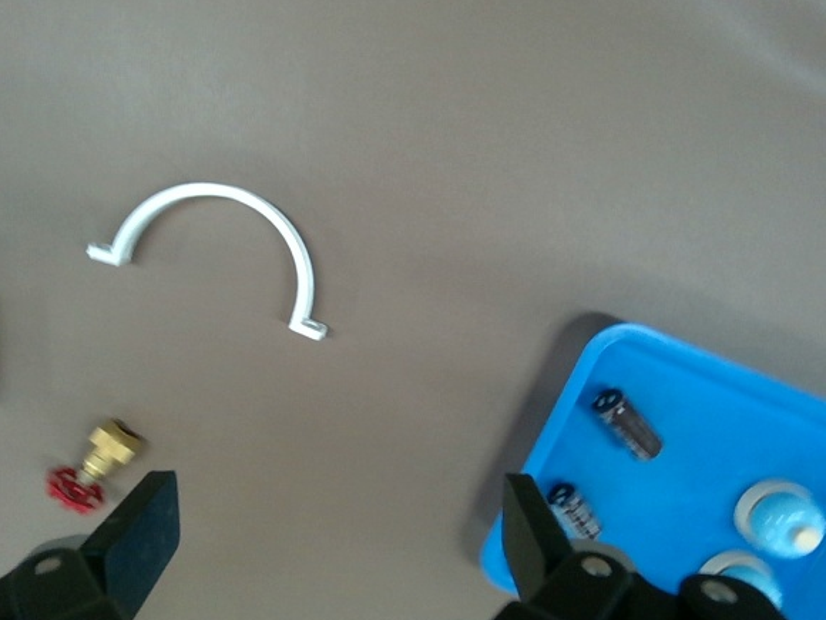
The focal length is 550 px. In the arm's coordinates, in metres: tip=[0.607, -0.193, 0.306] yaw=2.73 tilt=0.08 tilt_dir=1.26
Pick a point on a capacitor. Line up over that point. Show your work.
Capacitor: at (613, 405)
Going straight down, the gripper lands at: (359, 307)
Error right in the image: about 0.208 m
Error up in the image: about -0.082 m
Image right, in the arm's axes = (cos(yaw), sin(yaw)) = (cos(2.73), sin(2.73)) = (-0.916, 0.400)
Image up, in the arm's axes = (-sin(yaw), cos(yaw)) = (-0.400, -0.916)
Move = error right * image right + error up * image up = 0.208 * (-0.916, 0.400) + (-0.082) * (-0.400, -0.916) = (-0.158, 0.158) m
New position = tip + move = (0.607, -0.193) + (-0.158, 0.158) = (0.449, -0.035) m
Length of the move = sqrt((-0.158)^2 + 0.158^2) = 0.223 m
Already lined up (within 0.02 m)? 0.223 >= 0.02, so no
